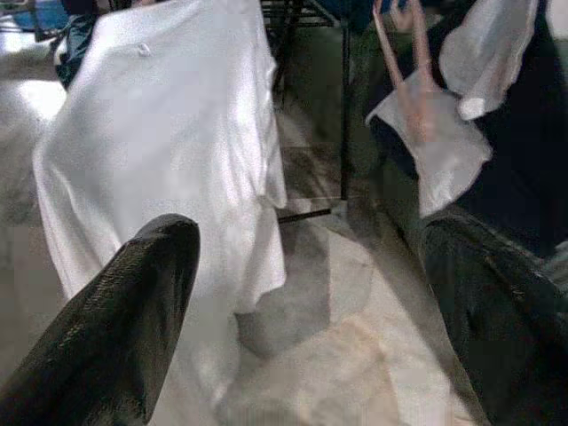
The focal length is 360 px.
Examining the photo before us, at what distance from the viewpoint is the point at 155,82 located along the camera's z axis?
290mm

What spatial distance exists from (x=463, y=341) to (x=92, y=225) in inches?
9.65

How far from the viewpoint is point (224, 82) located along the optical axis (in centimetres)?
42.9

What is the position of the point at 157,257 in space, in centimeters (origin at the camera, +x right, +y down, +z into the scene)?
(-2.6, 0.9, 7.2)

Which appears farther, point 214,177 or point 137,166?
point 214,177

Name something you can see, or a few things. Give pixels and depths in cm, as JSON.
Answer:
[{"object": "marbled floor", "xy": [337, 356], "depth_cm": 84.2}, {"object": "white T-shirt", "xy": [169, 151], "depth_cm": 33.8}]

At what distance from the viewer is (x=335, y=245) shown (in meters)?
1.057

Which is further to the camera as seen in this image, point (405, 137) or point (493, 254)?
point (405, 137)

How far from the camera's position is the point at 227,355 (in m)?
0.736

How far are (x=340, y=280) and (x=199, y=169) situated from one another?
65.5 cm

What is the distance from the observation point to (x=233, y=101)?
0.472 metres

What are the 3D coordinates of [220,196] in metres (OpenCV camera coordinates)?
(-0.093, -0.023, 0.508)

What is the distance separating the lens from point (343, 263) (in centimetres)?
101.6

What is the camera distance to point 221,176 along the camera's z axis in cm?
49.3

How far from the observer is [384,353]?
856 mm

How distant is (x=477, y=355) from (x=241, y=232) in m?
0.537

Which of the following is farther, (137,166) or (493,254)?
(137,166)

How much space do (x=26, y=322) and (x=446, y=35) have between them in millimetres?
1025
